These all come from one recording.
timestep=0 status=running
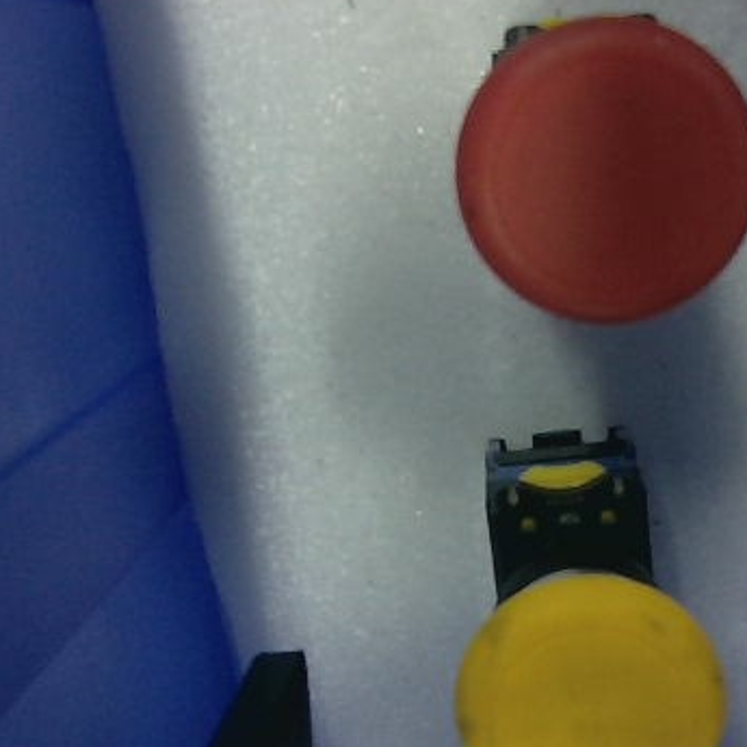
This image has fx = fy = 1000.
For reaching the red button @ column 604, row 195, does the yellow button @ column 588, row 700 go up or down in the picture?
up

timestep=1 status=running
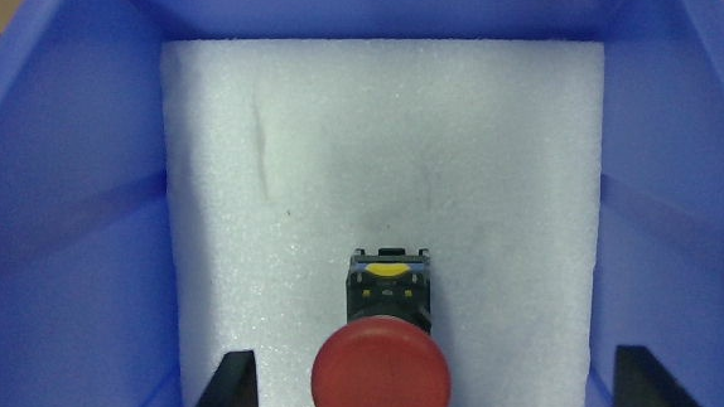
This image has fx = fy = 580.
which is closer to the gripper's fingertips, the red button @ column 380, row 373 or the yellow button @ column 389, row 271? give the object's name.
red button

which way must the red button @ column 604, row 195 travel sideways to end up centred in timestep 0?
left

